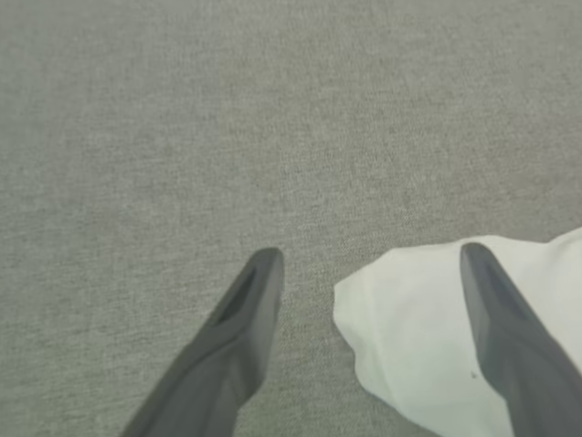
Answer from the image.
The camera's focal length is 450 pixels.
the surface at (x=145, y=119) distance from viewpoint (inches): 9.2
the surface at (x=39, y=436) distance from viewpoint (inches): 6.6
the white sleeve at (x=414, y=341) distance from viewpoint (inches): 5.7
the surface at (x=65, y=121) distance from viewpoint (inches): 9.4
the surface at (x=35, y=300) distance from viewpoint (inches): 7.6
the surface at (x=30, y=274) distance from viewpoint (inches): 7.8
